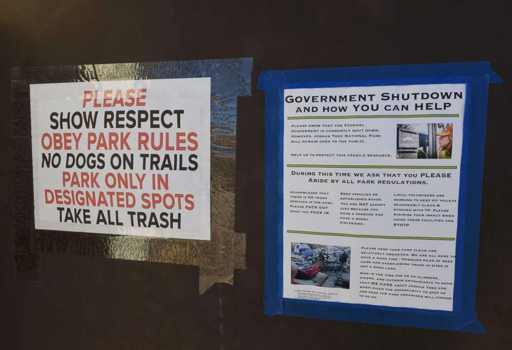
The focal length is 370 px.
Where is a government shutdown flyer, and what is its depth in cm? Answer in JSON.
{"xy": [372, 193], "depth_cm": 45.9}
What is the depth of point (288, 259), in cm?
48.7
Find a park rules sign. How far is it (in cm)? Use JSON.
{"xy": [122, 157], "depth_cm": 51.1}
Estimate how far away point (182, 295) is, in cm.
51.9
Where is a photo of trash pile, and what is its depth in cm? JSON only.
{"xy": [320, 265], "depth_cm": 47.7}
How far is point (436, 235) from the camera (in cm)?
45.2
